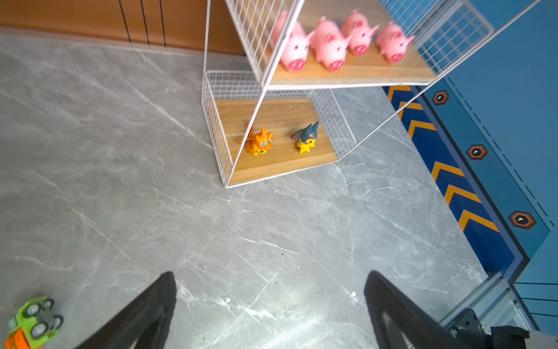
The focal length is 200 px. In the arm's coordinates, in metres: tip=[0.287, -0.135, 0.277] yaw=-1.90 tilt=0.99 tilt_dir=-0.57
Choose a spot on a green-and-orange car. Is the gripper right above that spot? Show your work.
Green-and-orange car: at (43, 324)
Spot straight below the gripper: (212, 281)
Offset right in the picture ≈ -0.180 m
Offset up in the picture ≈ -0.037 m
Picture right, in the arm's axes = (cos(yaw), sin(yaw)) = (cos(-1.90), sin(-1.90)) = (-0.323, -0.946)
Picture up, in the arm's axes = (-sin(yaw), cos(yaw)) = (0.946, -0.323)
Move = offset right × picture right + offset up × picture up = -0.180 × (-0.323, -0.946) + (-0.037) × (0.946, -0.323) = (0.023, 0.182) m
Goal = tip + move = (0.287, -0.135) + (0.023, 0.182) = (0.310, 0.047) m
Distance to move = √(0.023² + 0.182²) = 0.183 m
Lined up (within 0.02 m)? 0.183 ≥ 0.02, so no
